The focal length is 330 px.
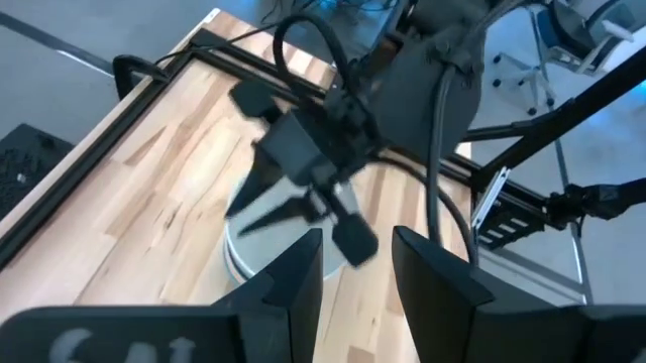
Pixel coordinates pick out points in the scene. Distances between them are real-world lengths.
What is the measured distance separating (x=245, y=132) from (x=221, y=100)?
0.093 m

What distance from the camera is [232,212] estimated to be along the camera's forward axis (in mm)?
300

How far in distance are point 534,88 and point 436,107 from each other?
3.476 metres

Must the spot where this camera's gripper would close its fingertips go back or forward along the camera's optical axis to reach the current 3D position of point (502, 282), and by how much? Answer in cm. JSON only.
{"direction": "back", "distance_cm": 4.3}

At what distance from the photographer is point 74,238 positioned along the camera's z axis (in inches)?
18.41

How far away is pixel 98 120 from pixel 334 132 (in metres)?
1.661

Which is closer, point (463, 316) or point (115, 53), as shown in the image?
point (463, 316)

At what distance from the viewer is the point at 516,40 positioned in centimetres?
359.9

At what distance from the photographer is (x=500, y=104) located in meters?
2.793

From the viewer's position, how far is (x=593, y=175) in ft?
8.856

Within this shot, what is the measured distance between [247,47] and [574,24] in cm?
306.7

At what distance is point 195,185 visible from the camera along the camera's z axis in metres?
0.573

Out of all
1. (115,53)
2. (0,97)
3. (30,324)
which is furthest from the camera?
(115,53)

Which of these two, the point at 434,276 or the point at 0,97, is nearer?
the point at 434,276

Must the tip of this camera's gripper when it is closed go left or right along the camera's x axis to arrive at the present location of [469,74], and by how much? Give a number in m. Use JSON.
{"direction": "right", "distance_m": 0.077}

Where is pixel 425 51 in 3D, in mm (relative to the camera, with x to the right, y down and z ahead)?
(58, -78, 191)

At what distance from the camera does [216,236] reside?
21.31 inches

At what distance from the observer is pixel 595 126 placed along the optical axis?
10.492 feet

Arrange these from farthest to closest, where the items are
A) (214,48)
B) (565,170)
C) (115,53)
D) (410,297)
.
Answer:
1. (565,170)
2. (115,53)
3. (214,48)
4. (410,297)

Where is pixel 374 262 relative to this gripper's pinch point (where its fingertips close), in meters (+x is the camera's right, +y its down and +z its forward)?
(0.082, 0.129, 0.511)

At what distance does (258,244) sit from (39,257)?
1.111ft

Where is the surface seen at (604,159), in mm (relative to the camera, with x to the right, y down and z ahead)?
(2498, -226, 2908)

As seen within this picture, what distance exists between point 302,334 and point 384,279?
571mm

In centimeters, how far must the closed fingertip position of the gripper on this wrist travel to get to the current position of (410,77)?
12.5

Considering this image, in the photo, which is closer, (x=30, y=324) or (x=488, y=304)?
(x=30, y=324)

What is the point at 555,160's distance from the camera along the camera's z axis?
2628 millimetres

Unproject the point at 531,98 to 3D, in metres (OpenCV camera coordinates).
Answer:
(1.927, -0.815, 3.046)
